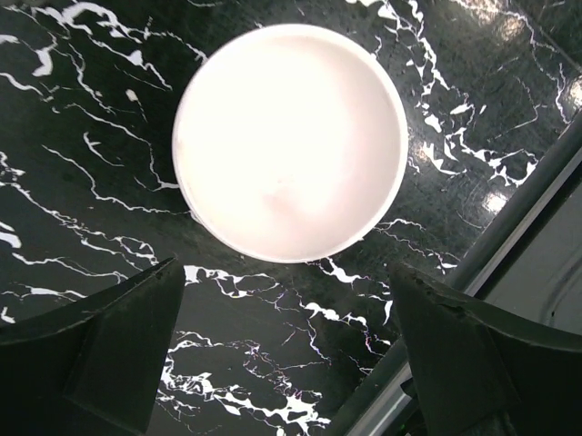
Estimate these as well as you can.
Do you think the white bowl at pixel [289, 140] or the metal rail at pixel [509, 236] is closer to the camera?
Answer:
white bowl
Does the white bowl at pixel [289, 140] stretch wider than 20 centimetres?
Answer:
No.
From the white bowl at pixel [289, 140], how far is the metal rail at pixel [509, 236]? Measure in cm. Digits only.
Answer:
19.3
